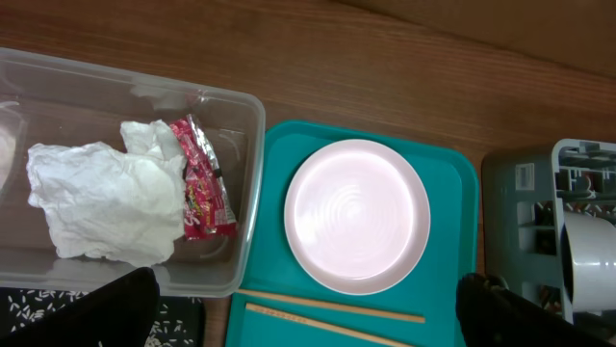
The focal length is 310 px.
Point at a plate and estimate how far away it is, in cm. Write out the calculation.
Location: (356, 203)
Opposite edges: (357, 140), (357, 294)
Apparent size = 294 - 140 = 154 px
Physical size ~ 18.8 cm
Depth = focal length * physical size / apparent size = 310 * 18.8 / 154 = 37.8 cm
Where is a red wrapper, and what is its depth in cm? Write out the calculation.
Location: (210, 221)
Opposite edges: (195, 118), (212, 236)
Apparent size = sqrt((212 - 195)**2 + (236 - 118)**2) = 119 px
Physical size ~ 13.1 cm
Depth = focal length * physical size / apparent size = 310 * 13.1 / 119 = 34.1 cm
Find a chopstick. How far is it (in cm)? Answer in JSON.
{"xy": [302, 302], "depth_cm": 37.0}
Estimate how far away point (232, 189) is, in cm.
37.5
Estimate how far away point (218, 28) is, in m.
0.402
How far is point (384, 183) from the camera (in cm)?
40.9
